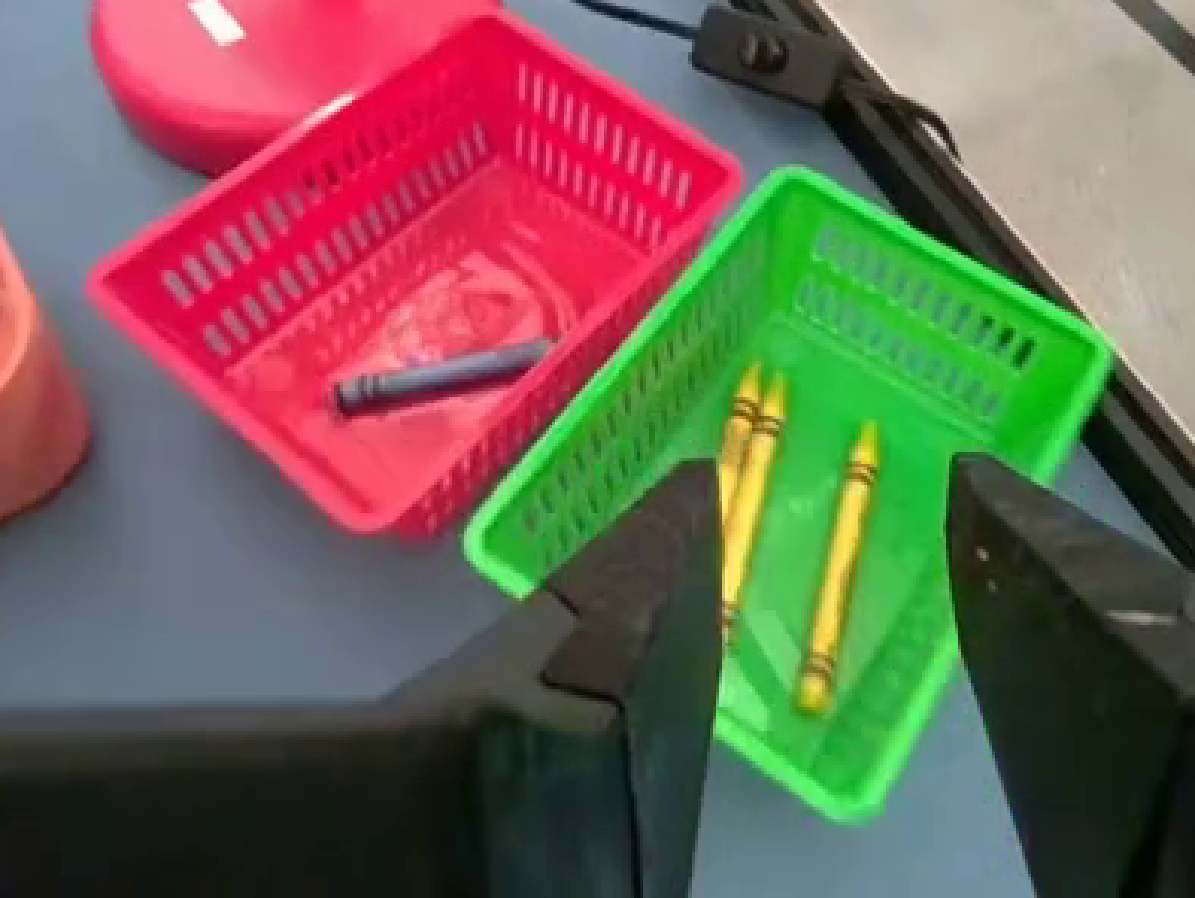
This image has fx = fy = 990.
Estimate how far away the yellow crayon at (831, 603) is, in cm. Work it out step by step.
Physical size ≈ 8.9 cm
Opposite edges: (810, 711), (869, 423)
Size in the image = √((869 - 810)² + (711 - 423)²) = 294 px
Distance from the camera = focal length · physical size / size in the image = 990 · 8.9 / 294 = 30.0 cm
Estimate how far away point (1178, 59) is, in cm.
164.7
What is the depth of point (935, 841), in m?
0.259
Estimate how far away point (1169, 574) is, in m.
0.075
